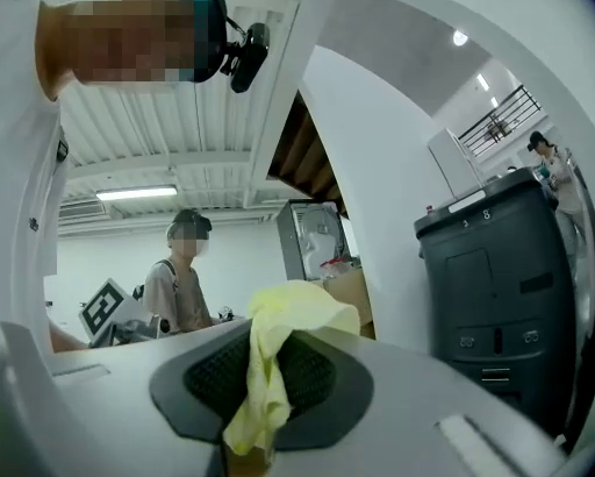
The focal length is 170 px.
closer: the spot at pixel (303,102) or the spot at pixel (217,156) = the spot at pixel (303,102)
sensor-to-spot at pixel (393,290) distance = 0.77 m
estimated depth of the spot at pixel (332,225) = 1.79 m
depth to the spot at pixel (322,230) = 1.74 m
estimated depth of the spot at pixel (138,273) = 2.45 m
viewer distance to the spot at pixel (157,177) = 1.94 m
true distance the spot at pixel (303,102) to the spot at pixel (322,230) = 1.27 m
